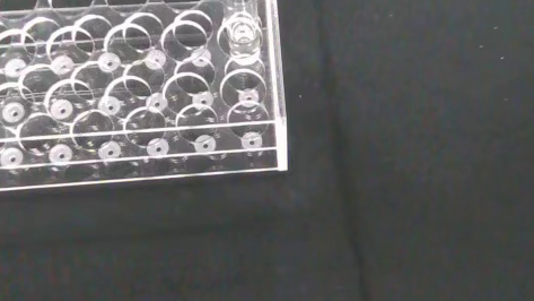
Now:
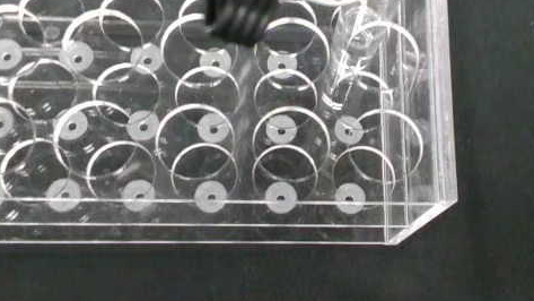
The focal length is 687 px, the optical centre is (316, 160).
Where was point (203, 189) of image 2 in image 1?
[152, 144]
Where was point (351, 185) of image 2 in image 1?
[252, 133]
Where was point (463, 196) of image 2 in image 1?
[332, 136]
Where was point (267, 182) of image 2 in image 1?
[194, 136]
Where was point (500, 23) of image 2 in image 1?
[355, 17]
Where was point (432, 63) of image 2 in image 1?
[269, 42]
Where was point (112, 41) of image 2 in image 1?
[85, 52]
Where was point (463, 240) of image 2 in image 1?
[332, 165]
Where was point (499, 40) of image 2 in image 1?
[354, 29]
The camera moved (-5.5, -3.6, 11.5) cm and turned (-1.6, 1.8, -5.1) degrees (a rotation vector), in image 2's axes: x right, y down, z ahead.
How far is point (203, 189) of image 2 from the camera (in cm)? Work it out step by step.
In image 1: (152, 144)
Lens distortion: small
Corrected for the turn = (152, 144) rotated by (1.6, -1.8, 5.1) degrees = (132, 109)
Parallax in y = 109 - 189 = -80 px
Pixels from centre = 109 - 160 = -51 px
Depth = (focal length · move down - pixels from centre · move ahead) / parallax = (687 · (-3.6) - (-51) · 11.5) / (-80) = (-2473.2 - (-586.5)) / (-80) = -1886.7 / (-80) = 23.6 cm
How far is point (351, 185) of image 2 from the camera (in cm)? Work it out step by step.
In image 1: (252, 133)
Lens distortion: small
Corrected for the turn = (252, 133) rotated by (1.6, -1.8, 5.1) degrees = (234, 107)
Parallax in x = 234 - 351 = -117 px
Pixels from centre = 234 - 316 = -82 px
Depth = (focal length · move right - pixels from centre · move ahead) / parallax = (687 · (-5.5) - (-82) · 11.5) / (-117) = (-3778.5 - (-943)) / (-117) = -2835.5 / (-117) = 24.2 cm
